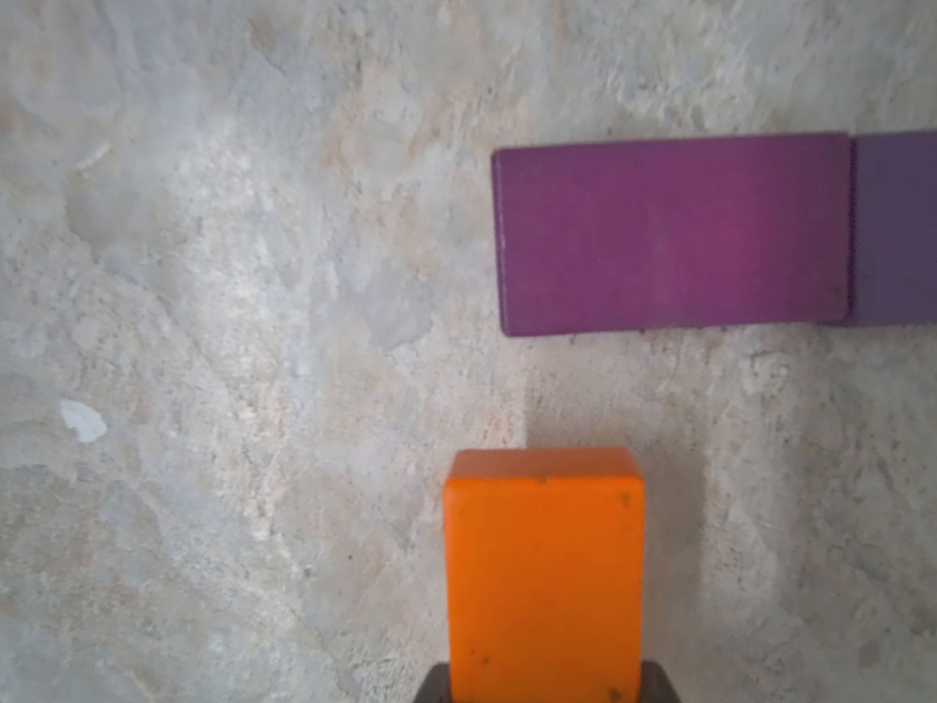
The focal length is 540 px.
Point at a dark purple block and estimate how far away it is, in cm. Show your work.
Location: (642, 234)
Endpoints: (496, 242), (849, 226)
Apparent span = √((849 - 496)² + (242 - 226)²) = 353 px
Physical span ≈ 6.2 cm
Distance from the camera = focal length × physical span / apparent span = 540 × 6.2 / 353 = 9.5 cm
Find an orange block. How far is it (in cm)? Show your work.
Location: (545, 511)
Endpoints: (451, 641), (640, 639)
Apparent span = √((640 - 451)² + (641 - 639)²) = 189 px
Physical span ≈ 2.8 cm
Distance from the camera = focal length × physical span / apparent span = 540 × 2.8 / 189 = 8.0 cm
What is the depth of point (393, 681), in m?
0.120
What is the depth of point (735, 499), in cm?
11.7
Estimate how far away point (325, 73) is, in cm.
10.5
